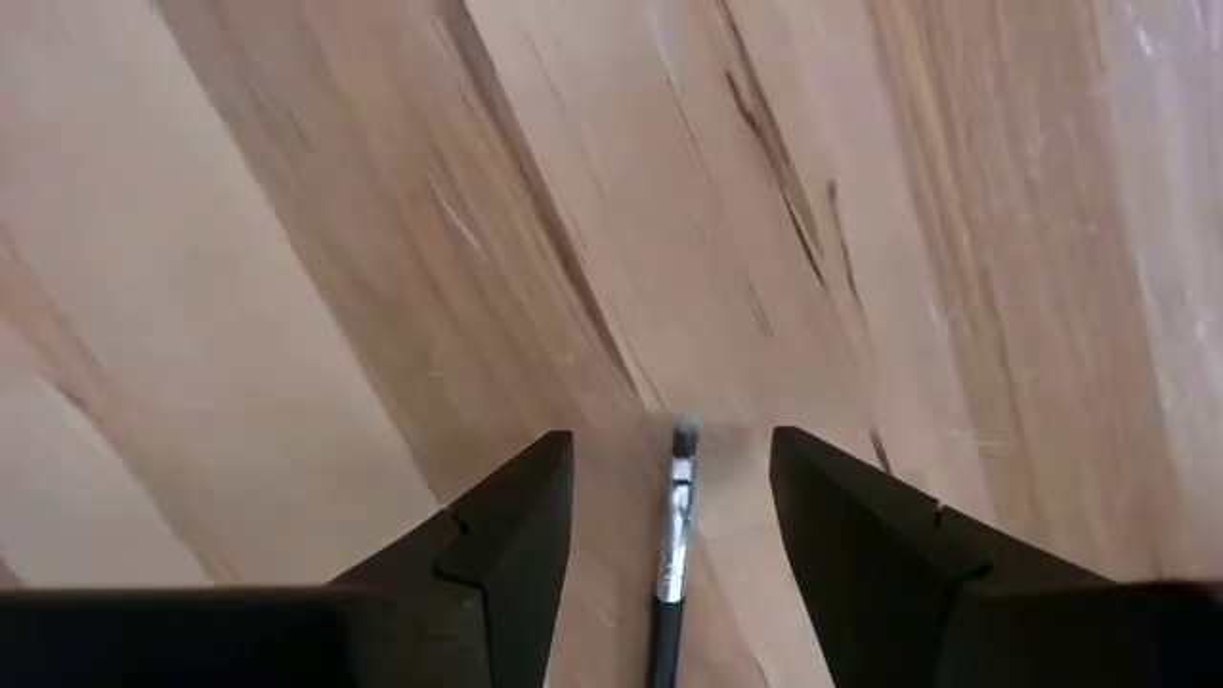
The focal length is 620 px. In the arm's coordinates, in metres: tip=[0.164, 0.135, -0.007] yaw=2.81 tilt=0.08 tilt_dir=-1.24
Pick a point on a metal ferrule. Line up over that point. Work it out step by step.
Metal ferrule: pixel (681, 490)
Going straight down, the gripper lands at: (683, 433)
Offset right in the image ≈ 0.000 m
Offset up in the image ≈ -0.012 m
Image right, in the arm's axes = (cos(yaw), sin(yaw)) = (cos(2.81), sin(2.81)) = (-0.946, 0.326)
Image up, in the arm's axes = (-sin(yaw), cos(yaw)) = (-0.326, -0.946)
Move = offset right × image right + offset up × image up = 0.000 × (-0.946, 0.326) + (-0.012) × (-0.326, -0.946) = (0.004, 0.011) m
Target = tip + move = (0.164, 0.135) + (0.004, 0.011) = (0.168, 0.146) m
Length of the move = √(0.004² + 0.011²) = 0.012 m
Lined up to begin with (within 0.02 m)? 0.012 < 0.02, so yes
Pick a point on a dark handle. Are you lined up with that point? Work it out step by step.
Dark handle: pixel (669, 610)
Going straight down, the gripper lands at: (683, 433)
Offset right in the image ≈ -0.002 m
Offset up in the image ≈ -0.038 m
Image right, in the arm's axes = (cos(yaw), sin(yaw)) = (cos(2.81), sin(2.81)) = (-0.946, 0.326)
Image up, in the arm's axes = (-sin(yaw), cos(yaw)) = (-0.326, -0.946)
Move = offset right × image right + offset up × image up = -0.002 × (-0.946, 0.326) + (-0.038) × (-0.326, -0.946) = (0.014, 0.035) m
Target = tip + move = (0.164, 0.135) + (0.014, 0.035) = (0.178, 0.170) m
Length of the move = √(0.014² + 0.035²) = 0.038 m
Lined up (within 0.02 m)? 0.038 ≥ 0.02, so no
